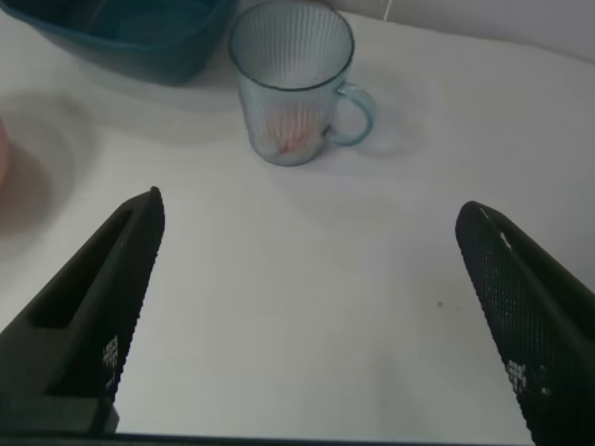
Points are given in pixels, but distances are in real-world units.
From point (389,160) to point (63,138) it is 30.3 centimetres.
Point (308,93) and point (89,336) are 22.5 centimetres apart.
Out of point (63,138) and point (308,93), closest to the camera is point (308,93).
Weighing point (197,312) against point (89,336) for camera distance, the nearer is point (89,336).
